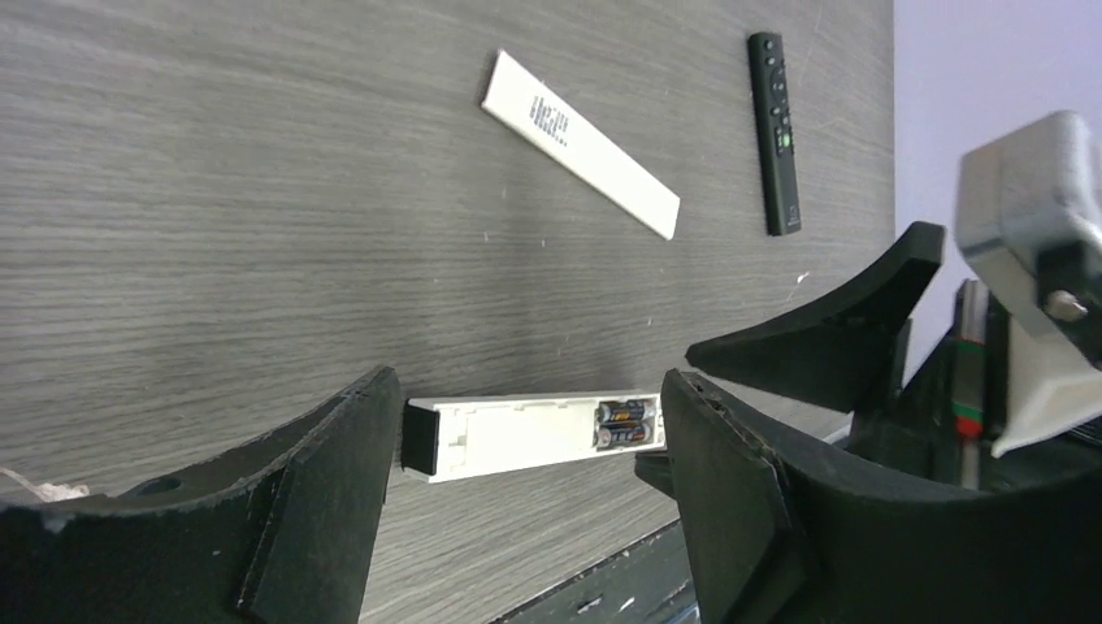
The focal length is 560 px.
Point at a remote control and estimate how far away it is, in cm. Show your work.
Location: (520, 437)
Opposite edges: (531, 395), (534, 467)
Apparent size = √((534 − 531)² + (467 − 395)²) = 72 px
Physical size ≈ 3.0 cm
Distance from the camera = focal length × physical size / apparent size = 560 × 3.0 / 72 = 23.3 cm
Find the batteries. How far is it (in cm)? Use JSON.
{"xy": [628, 429], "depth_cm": 28.5}
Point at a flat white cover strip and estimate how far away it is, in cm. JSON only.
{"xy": [581, 142], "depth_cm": 28.7}
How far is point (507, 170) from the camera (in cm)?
25.8
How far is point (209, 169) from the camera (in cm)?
17.5
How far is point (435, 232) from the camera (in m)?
0.232
